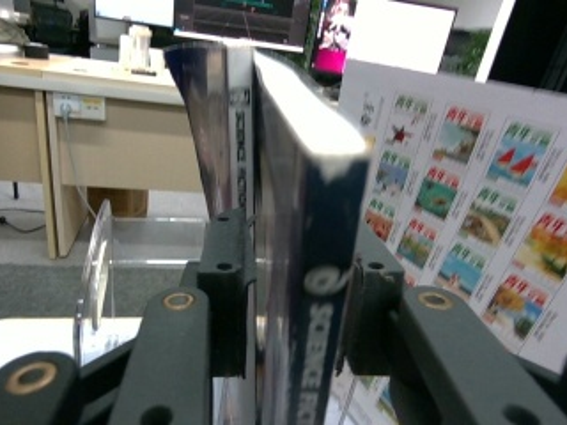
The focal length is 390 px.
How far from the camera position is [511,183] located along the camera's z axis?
209 millimetres

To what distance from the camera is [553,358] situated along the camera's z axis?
19.4 centimetres

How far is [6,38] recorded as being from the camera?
4.458 ft

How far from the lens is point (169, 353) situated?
0.056 m

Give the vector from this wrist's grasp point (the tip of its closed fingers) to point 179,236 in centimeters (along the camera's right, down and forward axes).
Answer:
(-8.9, 1.3, 20.5)

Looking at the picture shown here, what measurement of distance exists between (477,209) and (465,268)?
0.035m

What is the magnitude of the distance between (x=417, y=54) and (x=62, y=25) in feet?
13.582

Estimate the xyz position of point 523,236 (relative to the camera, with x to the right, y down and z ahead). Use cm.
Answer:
(12.2, 1.2, 20.6)

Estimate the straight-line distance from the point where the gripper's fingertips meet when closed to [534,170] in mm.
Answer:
154

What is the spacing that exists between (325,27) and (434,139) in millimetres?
1667

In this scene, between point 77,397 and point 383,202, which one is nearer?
point 77,397

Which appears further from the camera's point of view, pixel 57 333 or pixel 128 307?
pixel 128 307

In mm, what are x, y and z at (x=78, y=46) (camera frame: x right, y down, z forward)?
(-2331, -1888, 4183)

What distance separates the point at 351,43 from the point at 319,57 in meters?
0.150

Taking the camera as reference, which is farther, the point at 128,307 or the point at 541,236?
the point at 128,307

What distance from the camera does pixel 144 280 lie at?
4.813 ft

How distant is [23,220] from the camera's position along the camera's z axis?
1702 mm

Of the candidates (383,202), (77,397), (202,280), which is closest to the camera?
(77,397)

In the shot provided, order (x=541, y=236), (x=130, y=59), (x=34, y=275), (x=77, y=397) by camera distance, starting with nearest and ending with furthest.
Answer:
(x=77, y=397) → (x=541, y=236) → (x=34, y=275) → (x=130, y=59)

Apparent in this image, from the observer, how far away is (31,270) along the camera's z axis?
4.576 ft

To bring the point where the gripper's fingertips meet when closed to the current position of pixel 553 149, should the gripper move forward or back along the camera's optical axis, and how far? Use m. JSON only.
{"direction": "forward", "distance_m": 0.080}

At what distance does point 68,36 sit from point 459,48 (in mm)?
4122

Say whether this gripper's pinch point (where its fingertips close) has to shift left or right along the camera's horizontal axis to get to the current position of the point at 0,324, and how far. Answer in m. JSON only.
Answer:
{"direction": "left", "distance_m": 0.262}

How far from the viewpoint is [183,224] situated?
31.8cm

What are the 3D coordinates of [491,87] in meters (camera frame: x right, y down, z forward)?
(0.110, -0.066, 0.211)

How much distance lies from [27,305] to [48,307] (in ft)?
0.225

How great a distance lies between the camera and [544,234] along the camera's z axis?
0.198 m
